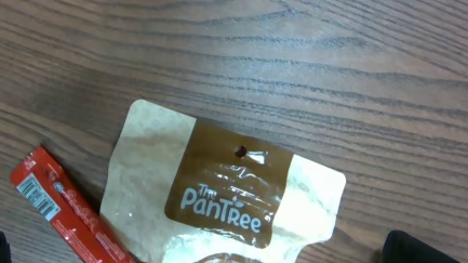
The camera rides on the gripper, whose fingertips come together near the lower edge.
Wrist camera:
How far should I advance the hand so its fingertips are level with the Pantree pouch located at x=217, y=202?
106 millimeters
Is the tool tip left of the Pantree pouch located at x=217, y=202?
Yes
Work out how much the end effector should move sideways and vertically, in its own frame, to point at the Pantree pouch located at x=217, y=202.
18 millimeters to the right and 67 millimeters down
